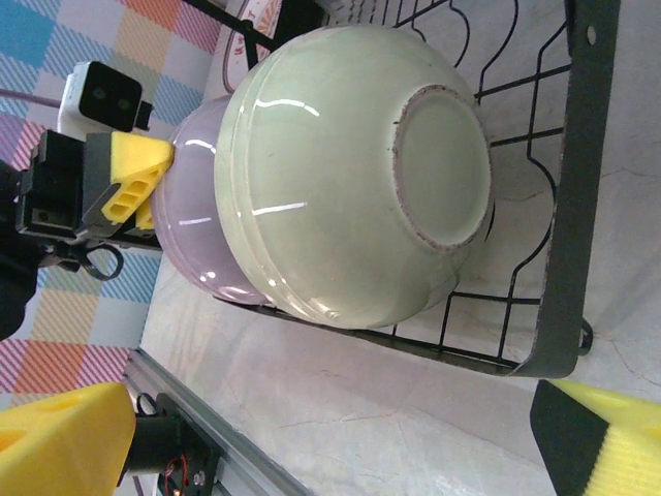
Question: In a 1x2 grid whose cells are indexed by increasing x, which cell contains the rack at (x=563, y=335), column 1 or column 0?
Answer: column 1

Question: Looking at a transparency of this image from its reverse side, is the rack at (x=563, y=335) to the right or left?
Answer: left

